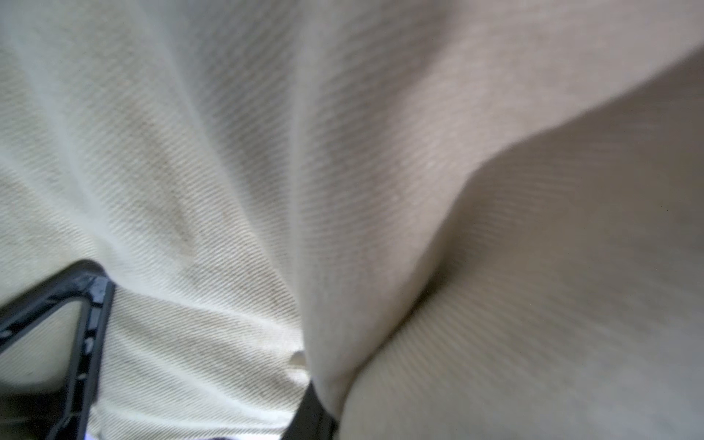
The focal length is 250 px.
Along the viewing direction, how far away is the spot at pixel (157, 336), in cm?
11.1cm
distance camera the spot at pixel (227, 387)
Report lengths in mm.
113mm
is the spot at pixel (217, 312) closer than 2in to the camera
nope
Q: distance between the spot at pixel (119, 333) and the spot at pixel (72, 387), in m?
0.021m
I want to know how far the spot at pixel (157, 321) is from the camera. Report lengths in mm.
111mm
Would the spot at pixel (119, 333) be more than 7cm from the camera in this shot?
yep
